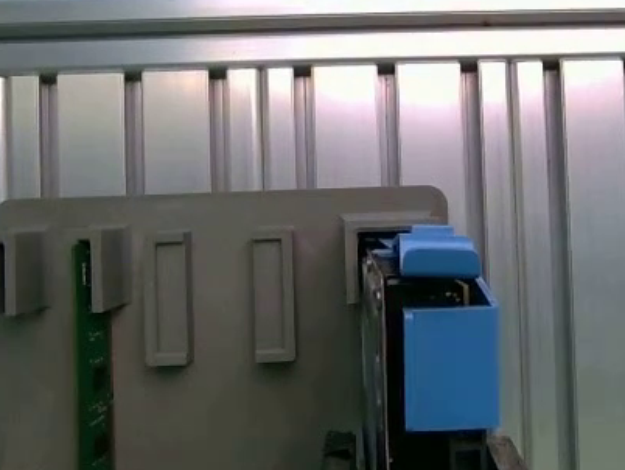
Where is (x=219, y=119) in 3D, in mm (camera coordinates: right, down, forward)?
(-43, -55, 293)

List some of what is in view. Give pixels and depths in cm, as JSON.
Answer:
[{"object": "disk", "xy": [448, 361], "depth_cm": 13.0}, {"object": "grey holder plate", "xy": [219, 439], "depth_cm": 28.8}, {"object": "green memory stick", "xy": [92, 389], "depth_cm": 27.3}]

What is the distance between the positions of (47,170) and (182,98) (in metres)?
0.07

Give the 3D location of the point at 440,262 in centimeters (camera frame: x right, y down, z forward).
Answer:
(2.7, 0.6, 12.9)

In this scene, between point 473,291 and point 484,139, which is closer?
point 473,291

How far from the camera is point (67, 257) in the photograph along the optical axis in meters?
0.29

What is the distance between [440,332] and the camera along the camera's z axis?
13.0 centimetres

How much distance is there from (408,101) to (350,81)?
1.13 inches

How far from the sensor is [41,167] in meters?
0.30

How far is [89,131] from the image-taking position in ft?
0.97

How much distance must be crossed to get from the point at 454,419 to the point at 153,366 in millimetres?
190

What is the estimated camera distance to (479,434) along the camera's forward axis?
0.13 m

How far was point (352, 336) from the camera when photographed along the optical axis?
280mm

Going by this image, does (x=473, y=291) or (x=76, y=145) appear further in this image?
(x=76, y=145)

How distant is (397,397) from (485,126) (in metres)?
0.18

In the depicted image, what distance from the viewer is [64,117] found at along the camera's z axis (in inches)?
11.61

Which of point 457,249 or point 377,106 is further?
point 377,106

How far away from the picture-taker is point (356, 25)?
11.29 inches
